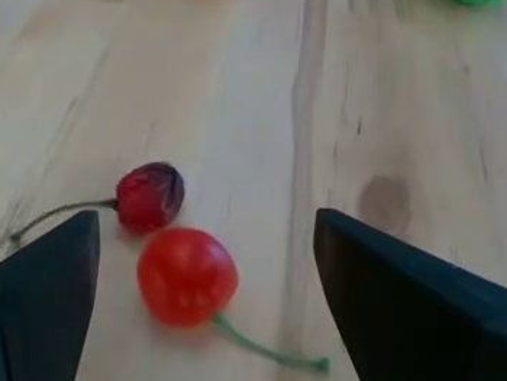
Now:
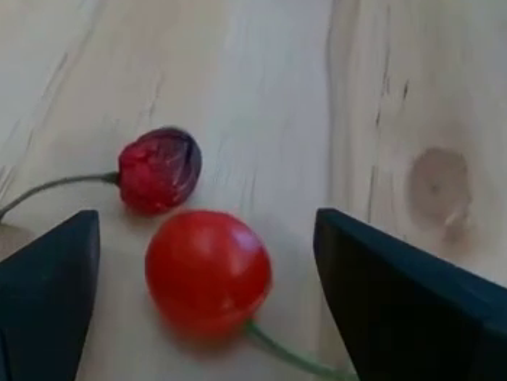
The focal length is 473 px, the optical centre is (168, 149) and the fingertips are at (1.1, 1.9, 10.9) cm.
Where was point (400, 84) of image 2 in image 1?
[355, 123]
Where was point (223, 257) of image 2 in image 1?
[200, 266]
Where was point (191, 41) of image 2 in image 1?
[179, 88]
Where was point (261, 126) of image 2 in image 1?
[236, 159]
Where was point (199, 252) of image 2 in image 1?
[180, 262]
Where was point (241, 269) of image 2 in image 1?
[213, 275]
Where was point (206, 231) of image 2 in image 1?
[186, 245]
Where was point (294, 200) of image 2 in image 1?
[262, 220]
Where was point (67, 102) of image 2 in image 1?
[75, 140]
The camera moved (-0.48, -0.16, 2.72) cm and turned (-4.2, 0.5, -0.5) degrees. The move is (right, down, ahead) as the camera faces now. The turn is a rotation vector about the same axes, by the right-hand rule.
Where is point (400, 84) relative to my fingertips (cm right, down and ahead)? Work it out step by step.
Match in image 1: (355, 123)
Lens distortion: small
With the camera's turn undone = (355, 123) rotated by (4.2, -0.5, 0.5) degrees = (352, 90)
Disparity in x = 352 − 400 = -48 px
Pixels from centre = 352 − 168 = 184 px
Depth = (focal length × move right − pixels from centre × move ahead) ÷ disparity = (473 × (-0.48) − 184 × 2.72) ÷ (-48) = (-227.04 − 500.48) ÷ (-48) = -727.52 ÷ (-48) = 15.2 cm
Right of the camera = (x − centre x) × depth ÷ focal length = (400 − 168) × 15.2 ÷ 473 = 7.5 cm
Down from the camera = (y − centre y) × depth ÷ focal length = (84 − 149) × 15.2 ÷ 473 = -2.1 cm
Offset = (right, down, depth) − fingertips = (7.5, -2.1, 15.2) − (1.1, 1.9, 10.9) = (6.4, -4.0, 4.3) cm
Between the fingers? no
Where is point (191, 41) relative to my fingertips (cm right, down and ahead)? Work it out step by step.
Match in image 1: (179, 88)
Lens distortion: small
With the camera's turn undone = (179, 88) rotated by (4.2, -0.5, 0.5) degrees = (176, 52)
Disparity in x = 176 − 191 = -15 px
Pixels from centre = 176 − 168 = 8 px
Depth = (focal length × move right − pixels from centre × move ahead) ÷ disparity = (473 × (-0.48) − 8 × 2.72) ÷ (-15) = (-227.04 − 21.76) ÷ (-15) = -248.8 ÷ (-15) = 16.6 cm
Right of the camera = (x − centre x) × depth ÷ focal length = (191 − 168) × 16.6 ÷ 473 = 0.8 cm
Down from the camera = (y − centre y) × depth ÷ focal length = (41 − 149) × 16.6 ÷ 473 = -3.8 cm
Offset = (right, down, depth) − fingertips = (0.8, -3.8, 16.6) − (1.1, 1.9, 10.9) = (-0.3, -5.7, 5.7) cm
Between the fingers? no
